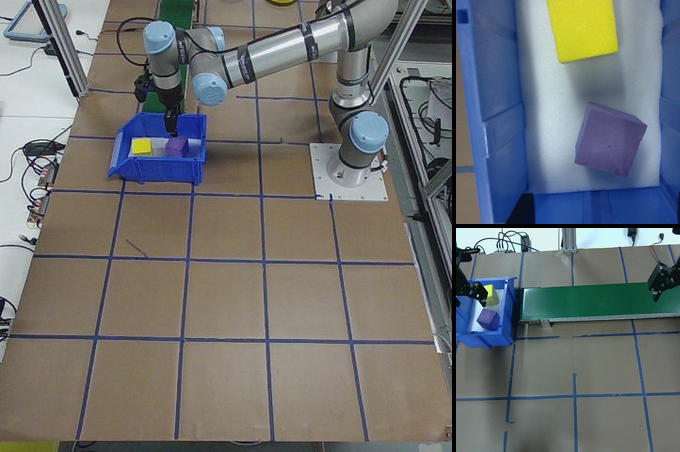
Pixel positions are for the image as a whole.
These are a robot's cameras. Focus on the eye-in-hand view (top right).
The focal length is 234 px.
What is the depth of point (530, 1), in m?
0.270
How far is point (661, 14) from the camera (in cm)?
27.2
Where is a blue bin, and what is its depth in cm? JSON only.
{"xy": [493, 118], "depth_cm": 20.7}
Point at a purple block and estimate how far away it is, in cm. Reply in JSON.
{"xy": [609, 146], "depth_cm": 24.0}
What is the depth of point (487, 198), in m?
0.202
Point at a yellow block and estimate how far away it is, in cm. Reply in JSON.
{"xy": [583, 25], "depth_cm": 21.7}
